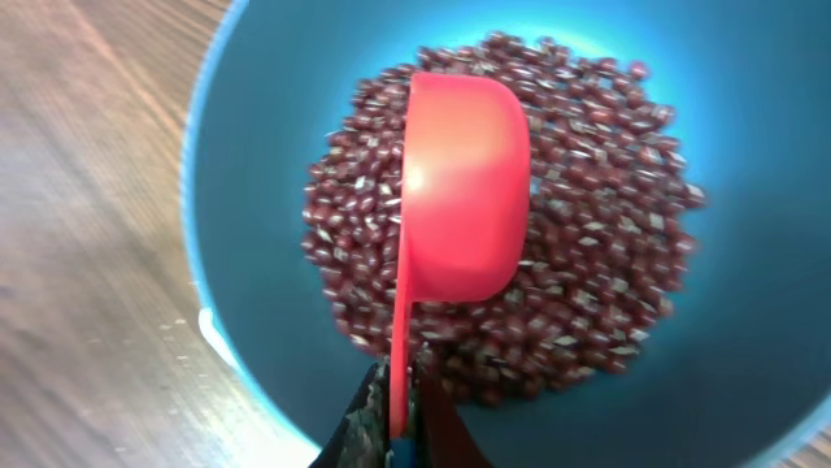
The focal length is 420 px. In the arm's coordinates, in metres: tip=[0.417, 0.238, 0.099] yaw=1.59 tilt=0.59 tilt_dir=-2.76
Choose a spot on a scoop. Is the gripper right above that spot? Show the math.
Scoop: pixel (465, 195)
Spot straight below the gripper: (442, 354)
Error right in the image: about 0.014 m
Error up in the image: about 0.043 m
Image right, in the arm's axes = (cos(yaw), sin(yaw)) = (cos(1.59), sin(1.59)) = (-0.019, 1.000)
Image up, in the arm's axes = (-sin(yaw), cos(yaw)) = (-1.000, -0.019)
Move = error right * image right + error up * image up = 0.014 * (-0.019, 1.000) + 0.043 * (-1.000, -0.019) = (-0.043, 0.013) m
Goal = tip + move = (0.417, 0.238) + (-0.043, 0.013) = (0.374, 0.251) m
Length of the move = sqrt((-0.043)^2 + 0.013^2) = 0.045 m
Lined up (within 0.02 m)? 0.045 >= 0.02, so no
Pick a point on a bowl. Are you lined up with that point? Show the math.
Bowl: pixel (717, 403)
Spot straight below the gripper: (442, 354)
Error right in the image: about 0.069 m
Error up in the image: about -0.004 m
Image right, in the arm's axes = (cos(yaw), sin(yaw)) = (cos(1.59), sin(1.59)) = (-0.019, 1.000)
Image up, in the arm's axes = (-sin(yaw), cos(yaw)) = (-1.000, -0.019)
Move = error right * image right + error up * image up = 0.069 * (-0.019, 1.000) + (-0.004) * (-1.000, -0.019) = (0.003, 0.069) m
Goal = tip + move = (0.417, 0.238) + (0.003, 0.069) = (0.420, 0.307) m
Length of the move = sqrt(0.003^2 + 0.069^2) = 0.069 m
Lined up (within 0.02 m)? 0.069 >= 0.02, so no
